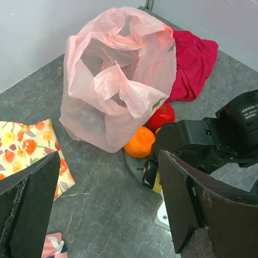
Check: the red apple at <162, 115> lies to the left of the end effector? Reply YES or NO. NO
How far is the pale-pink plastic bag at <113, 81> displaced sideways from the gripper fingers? From here, 0.5 centimeters right.
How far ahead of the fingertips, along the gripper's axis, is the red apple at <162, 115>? That'd be 28.3 centimeters.
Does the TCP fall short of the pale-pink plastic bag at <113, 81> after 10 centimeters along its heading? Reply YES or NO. YES
